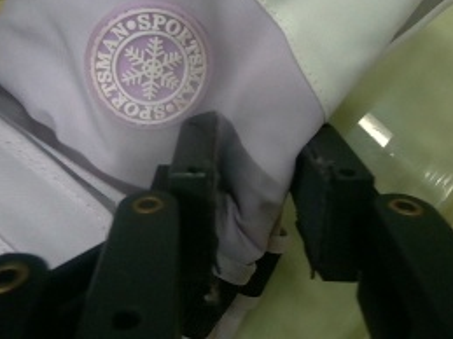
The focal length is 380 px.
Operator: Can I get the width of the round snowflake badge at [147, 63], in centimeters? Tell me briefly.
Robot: The physical width of the round snowflake badge at [147, 63] comes out to 2.9 centimeters.
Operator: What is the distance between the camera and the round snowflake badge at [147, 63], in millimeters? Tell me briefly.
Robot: From the viewpoint of this photo, the round snowflake badge at [147, 63] is 91 millimeters away.
